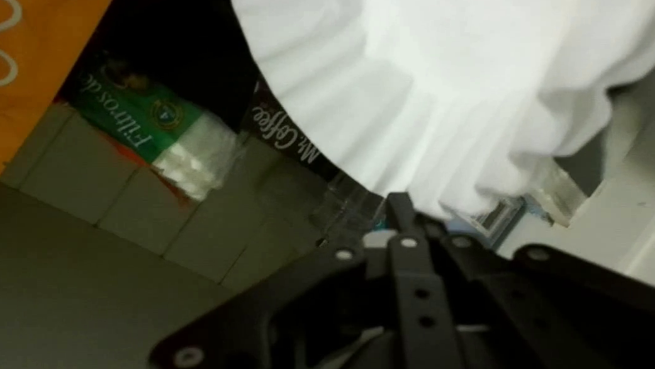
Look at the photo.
<question>Which object has the greater depth, pixel 381,85 or pixel 305,207?</question>
<answer>pixel 305,207</answer>
<question>Find the real distance, not the image one, between pixel 279,110 and pixel 381,85.</question>
<answer>24.6 cm</answer>
<question>In three-dimensional space, how far apart are pixel 76,338 and pixel 44,182?</question>
<answer>19.6 cm</answer>
<question>Depth estimate for pixel 76,338, please.</question>
<answer>33.4 cm</answer>
<question>How much more distant than pixel 279,110 is pixel 44,182?</question>
<answer>7.0 cm</answer>
<question>the camera and pixel 189,259 less than 90 cm apart?</question>
<answer>yes</answer>
<question>camera to pixel 120,285 distance pls</question>
<answer>43.0 cm</answer>
